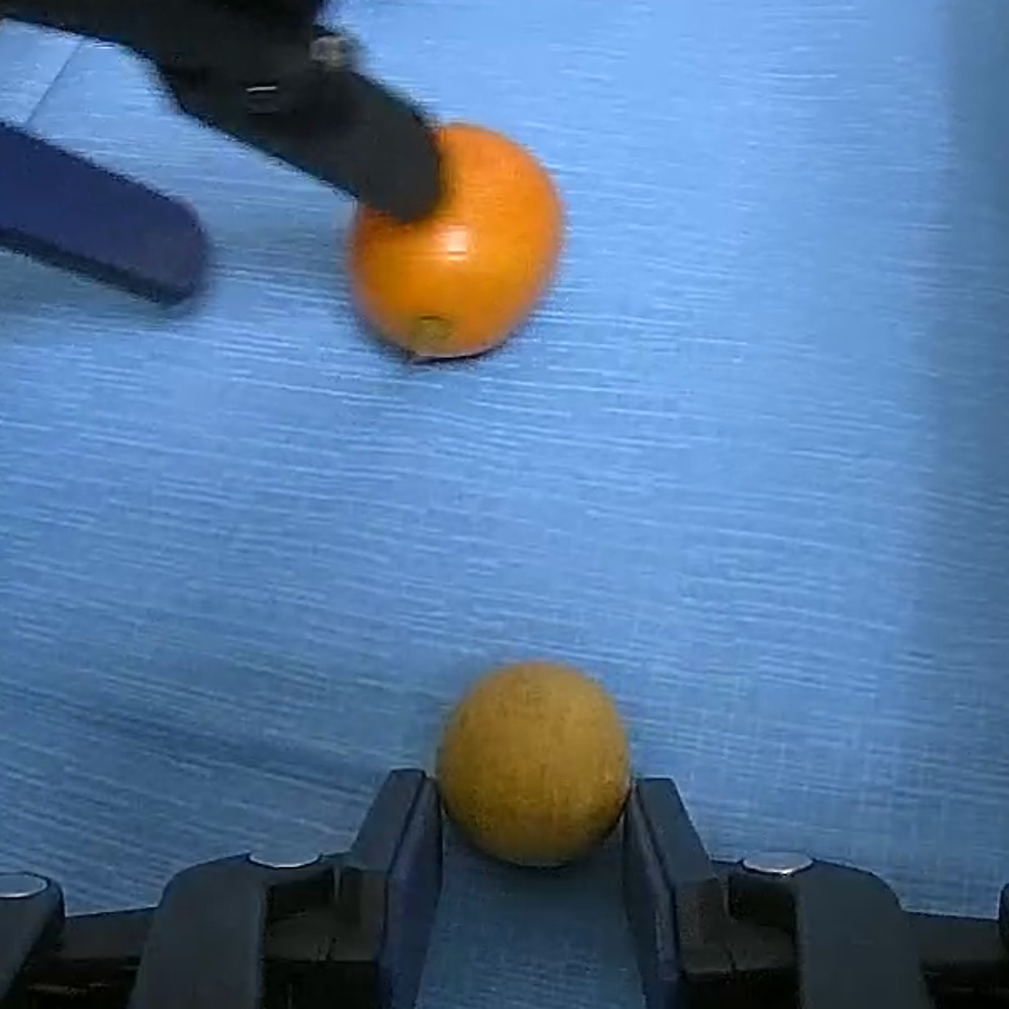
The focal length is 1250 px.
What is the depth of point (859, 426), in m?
0.203
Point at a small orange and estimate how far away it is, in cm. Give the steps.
Pixel: (448, 286)
Endpoints: (378, 335), (537, 163)
Size in the image = sqrt((537 - 378)^2 + (335 - 163)^2) = 234 px
Physical size: about 3.9 cm
Depth = focal length * physical size / size in the image = 1250 * 3.9 / 234 = 20.8 cm
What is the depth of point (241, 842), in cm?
17.6
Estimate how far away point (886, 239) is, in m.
0.222
